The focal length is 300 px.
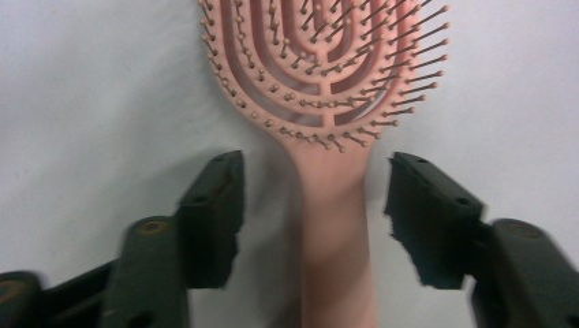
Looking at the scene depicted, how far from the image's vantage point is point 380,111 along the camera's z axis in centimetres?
9.9

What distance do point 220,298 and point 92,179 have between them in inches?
2.62

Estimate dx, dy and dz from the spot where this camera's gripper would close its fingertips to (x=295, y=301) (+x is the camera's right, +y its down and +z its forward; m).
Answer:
(-0.007, 0.049, 0.008)

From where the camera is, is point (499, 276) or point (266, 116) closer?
point (499, 276)

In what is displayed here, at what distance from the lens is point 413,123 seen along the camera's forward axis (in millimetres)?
114

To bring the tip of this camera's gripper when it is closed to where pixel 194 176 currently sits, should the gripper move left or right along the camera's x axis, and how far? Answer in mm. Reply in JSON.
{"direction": "left", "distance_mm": 45}

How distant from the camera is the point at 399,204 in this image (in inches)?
3.47

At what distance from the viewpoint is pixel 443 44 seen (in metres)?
0.10

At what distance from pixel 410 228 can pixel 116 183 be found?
0.10m

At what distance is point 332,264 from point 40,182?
0.11 meters

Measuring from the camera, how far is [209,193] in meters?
0.07

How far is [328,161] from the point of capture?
0.10 metres

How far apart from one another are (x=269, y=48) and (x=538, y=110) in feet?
0.36

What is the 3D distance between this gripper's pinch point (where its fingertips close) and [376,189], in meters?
0.03

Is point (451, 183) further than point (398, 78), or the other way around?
point (398, 78)

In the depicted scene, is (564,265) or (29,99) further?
(29,99)

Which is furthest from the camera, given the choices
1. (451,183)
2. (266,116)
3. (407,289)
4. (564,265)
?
(407,289)

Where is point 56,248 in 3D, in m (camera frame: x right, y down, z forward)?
(-0.087, 0.031, 0.110)

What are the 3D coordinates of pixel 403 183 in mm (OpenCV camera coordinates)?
(33, 6, 86)

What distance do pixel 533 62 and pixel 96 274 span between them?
0.517ft

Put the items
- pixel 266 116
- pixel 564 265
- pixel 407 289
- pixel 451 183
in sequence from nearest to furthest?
pixel 564 265 < pixel 451 183 < pixel 266 116 < pixel 407 289

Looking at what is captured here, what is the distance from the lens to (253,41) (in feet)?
0.31

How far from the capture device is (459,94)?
0.11 meters

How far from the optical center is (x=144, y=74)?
0.10 meters

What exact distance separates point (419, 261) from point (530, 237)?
0.084 feet

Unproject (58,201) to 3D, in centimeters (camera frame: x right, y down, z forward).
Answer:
(-8.5, 1.4, 10.7)

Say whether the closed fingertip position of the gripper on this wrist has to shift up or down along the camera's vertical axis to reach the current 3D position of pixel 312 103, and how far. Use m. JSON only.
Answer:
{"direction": "up", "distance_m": 0.027}
